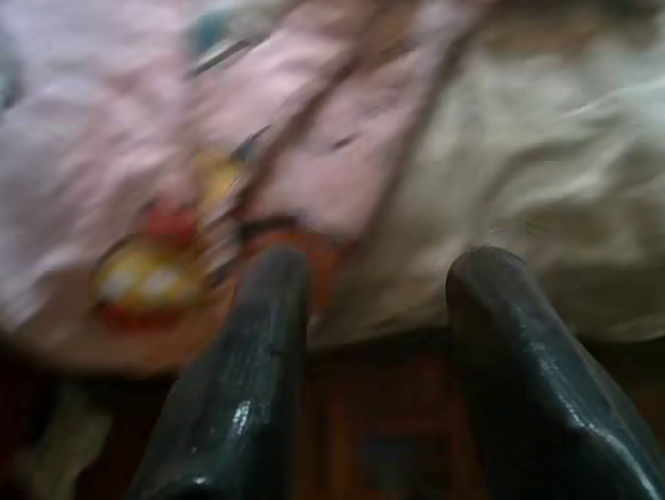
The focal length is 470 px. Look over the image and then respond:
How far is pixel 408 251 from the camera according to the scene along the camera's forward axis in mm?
334

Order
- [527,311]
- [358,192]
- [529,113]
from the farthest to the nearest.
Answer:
[529,113] → [358,192] → [527,311]

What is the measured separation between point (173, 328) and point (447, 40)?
29.6 cm

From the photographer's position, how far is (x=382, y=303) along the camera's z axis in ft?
1.187

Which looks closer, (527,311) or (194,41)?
(527,311)

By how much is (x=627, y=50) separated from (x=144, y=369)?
461mm

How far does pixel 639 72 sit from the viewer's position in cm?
35.2

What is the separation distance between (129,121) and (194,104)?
5.9 cm

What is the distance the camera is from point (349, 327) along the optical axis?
1.264ft

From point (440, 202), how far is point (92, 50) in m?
0.281

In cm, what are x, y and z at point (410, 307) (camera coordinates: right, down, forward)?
(6.2, 4.6, 36.4)

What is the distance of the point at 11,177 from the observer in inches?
12.20

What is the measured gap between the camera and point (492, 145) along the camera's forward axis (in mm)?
334

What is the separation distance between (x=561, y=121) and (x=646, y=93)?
3.01 inches

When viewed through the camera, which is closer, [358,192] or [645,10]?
[358,192]

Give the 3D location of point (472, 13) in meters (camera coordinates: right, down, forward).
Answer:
(0.111, -0.187, 0.357)

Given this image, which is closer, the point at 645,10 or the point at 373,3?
the point at 373,3

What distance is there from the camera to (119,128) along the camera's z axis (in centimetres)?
32.1

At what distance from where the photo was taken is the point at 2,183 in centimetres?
30.9

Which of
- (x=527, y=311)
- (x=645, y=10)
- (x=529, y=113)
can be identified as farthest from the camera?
(x=645, y=10)

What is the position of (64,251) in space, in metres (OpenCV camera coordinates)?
(-0.178, 0.001, 0.308)

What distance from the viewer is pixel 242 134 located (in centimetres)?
28.5

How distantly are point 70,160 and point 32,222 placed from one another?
0.048 m
